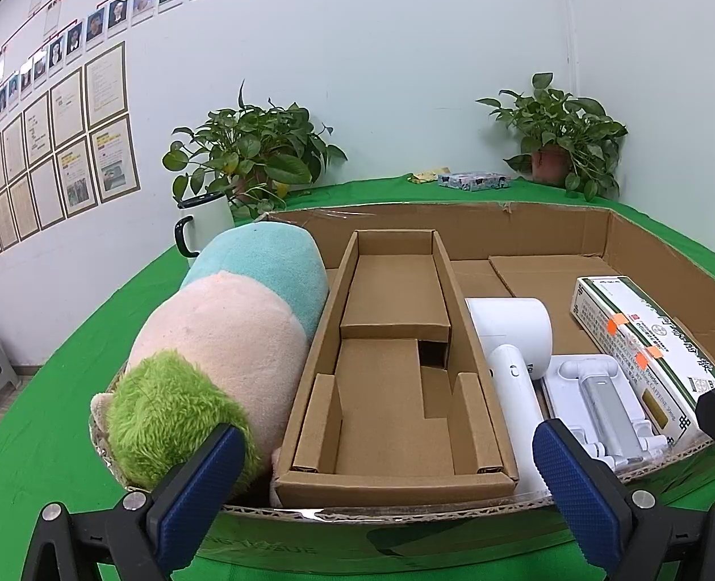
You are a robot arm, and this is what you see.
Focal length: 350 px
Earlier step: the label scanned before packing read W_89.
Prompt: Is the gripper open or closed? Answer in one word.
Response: Open

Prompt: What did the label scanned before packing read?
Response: W_89

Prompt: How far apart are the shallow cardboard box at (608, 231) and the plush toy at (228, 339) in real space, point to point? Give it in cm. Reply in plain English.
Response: Measured point to point, the shallow cardboard box at (608, 231) and the plush toy at (228, 339) are 44.8 cm apart.

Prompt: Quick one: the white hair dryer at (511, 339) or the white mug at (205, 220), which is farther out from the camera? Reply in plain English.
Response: Of the white mug at (205, 220) and the white hair dryer at (511, 339), the one sitting further away is the white mug.

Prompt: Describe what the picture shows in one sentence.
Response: A gripper with blue-padded fingers is in front of a large cardboard box on a green-covered table, holding a plush toy, a smaller cardboard tray, a white handheld device and other items, with potted plants behind it.

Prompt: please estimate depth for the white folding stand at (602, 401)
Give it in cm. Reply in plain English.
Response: In camera coordinates, the white folding stand at (602, 401) has a depth of 15.3 cm.

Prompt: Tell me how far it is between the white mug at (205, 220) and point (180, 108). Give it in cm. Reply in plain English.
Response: In the real scene, the white mug at (205, 220) and point (180, 108) are separated by 84.4 cm, point to point.

